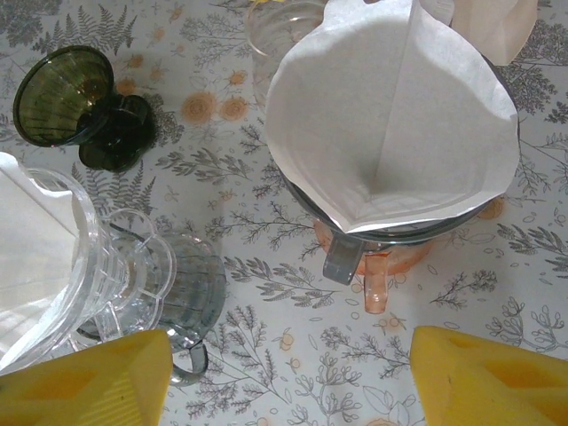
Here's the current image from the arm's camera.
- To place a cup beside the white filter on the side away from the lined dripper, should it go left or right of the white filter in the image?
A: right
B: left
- A: right
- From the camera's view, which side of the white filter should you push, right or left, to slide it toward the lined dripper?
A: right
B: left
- A: right
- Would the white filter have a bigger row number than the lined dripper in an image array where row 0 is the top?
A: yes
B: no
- B: no
